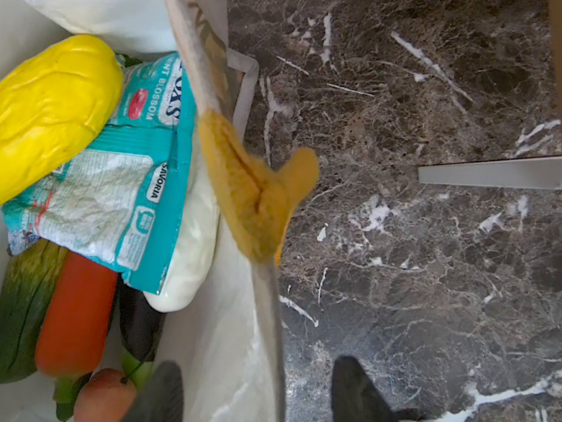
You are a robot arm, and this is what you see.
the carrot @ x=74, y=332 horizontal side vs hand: Left
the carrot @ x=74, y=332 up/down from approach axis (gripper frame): Down: 0.109 m
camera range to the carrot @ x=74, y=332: 0.239 m
